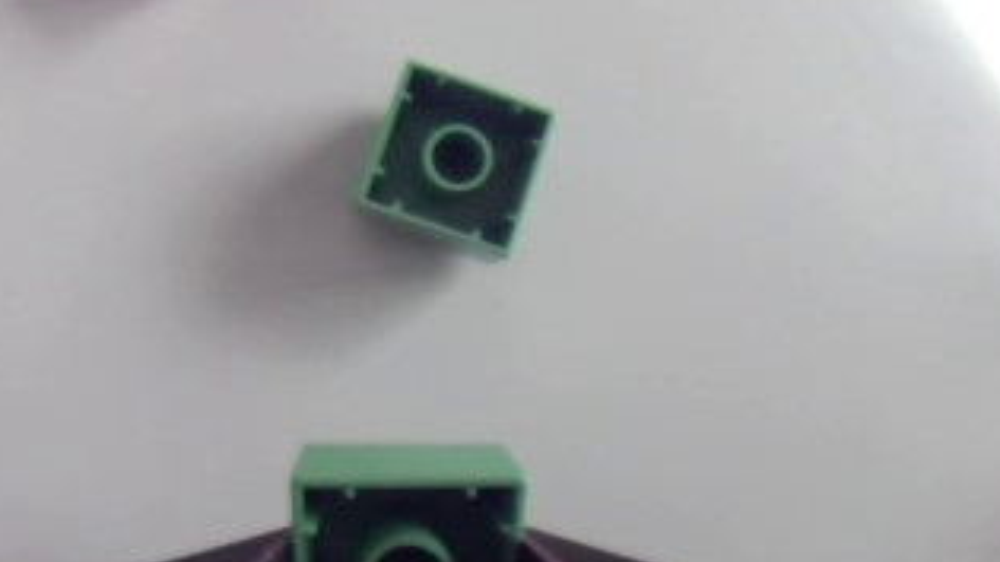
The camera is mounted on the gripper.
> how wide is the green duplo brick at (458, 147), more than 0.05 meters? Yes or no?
no
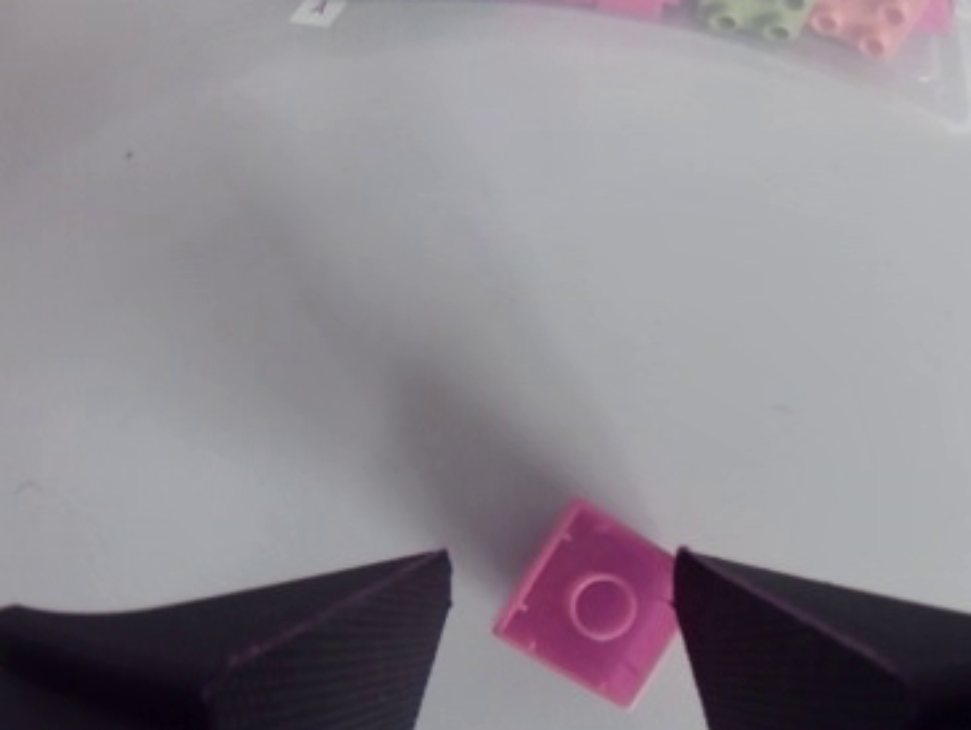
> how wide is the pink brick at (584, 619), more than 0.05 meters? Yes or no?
no
